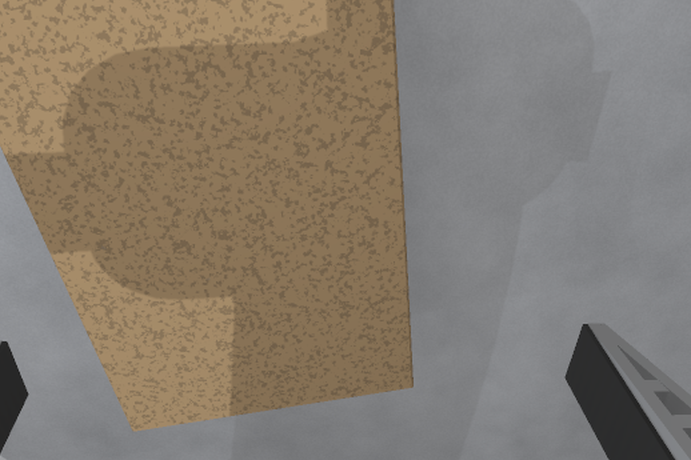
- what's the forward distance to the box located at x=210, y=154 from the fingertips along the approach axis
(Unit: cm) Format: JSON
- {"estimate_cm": 5.1}
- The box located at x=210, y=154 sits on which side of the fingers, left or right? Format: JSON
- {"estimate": "left"}
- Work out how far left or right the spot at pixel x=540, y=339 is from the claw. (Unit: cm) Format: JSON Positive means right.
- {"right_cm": 9.9}
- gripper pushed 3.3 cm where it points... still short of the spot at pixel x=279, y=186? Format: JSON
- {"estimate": true}
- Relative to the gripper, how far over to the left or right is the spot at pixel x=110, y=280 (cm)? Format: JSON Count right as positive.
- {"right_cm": -5.1}
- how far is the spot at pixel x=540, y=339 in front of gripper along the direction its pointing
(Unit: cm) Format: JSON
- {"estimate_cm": 9.0}
